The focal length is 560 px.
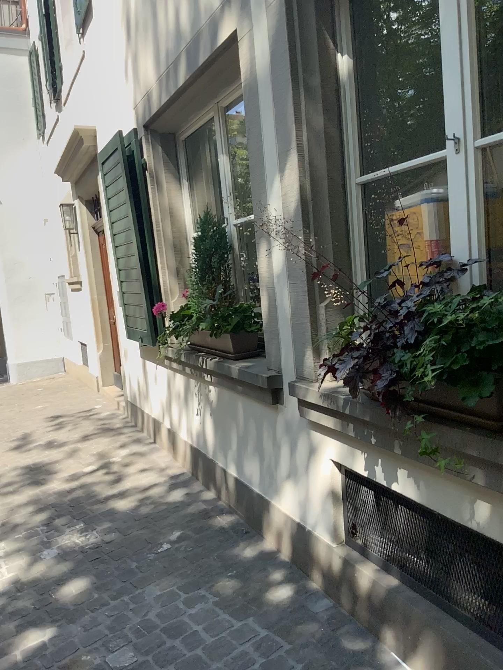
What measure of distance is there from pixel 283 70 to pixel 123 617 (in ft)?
7.49

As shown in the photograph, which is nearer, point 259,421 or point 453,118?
point 453,118

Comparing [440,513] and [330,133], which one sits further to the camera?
[330,133]

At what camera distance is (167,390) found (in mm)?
4164

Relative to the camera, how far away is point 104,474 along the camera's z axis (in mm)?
4023

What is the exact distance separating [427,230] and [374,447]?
3.46 feet

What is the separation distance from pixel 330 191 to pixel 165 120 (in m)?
1.87

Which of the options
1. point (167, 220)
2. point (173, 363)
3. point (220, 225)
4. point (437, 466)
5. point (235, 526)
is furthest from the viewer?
point (167, 220)

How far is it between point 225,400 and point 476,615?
1.79 m

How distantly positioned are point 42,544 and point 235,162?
7.77ft

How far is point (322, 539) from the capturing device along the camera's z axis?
231 centimetres

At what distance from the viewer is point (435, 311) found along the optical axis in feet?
4.86

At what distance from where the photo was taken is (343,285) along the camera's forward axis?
77.0 inches

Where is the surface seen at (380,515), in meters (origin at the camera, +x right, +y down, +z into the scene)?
(0.46, 0.65, 2.00)

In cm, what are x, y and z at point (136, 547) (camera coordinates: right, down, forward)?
(-60, 111, 291)

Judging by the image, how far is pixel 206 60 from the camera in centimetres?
278

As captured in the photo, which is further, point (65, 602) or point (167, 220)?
point (167, 220)

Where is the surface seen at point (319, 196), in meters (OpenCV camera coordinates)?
(0.26, -0.53, 2.15)

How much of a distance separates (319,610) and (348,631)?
169 mm

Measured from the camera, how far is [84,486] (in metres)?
3.83

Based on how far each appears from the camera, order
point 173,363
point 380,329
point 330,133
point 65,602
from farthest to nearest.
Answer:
point 173,363, point 65,602, point 330,133, point 380,329

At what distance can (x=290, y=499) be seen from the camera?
2.54 meters

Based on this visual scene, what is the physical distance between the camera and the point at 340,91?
2.10m
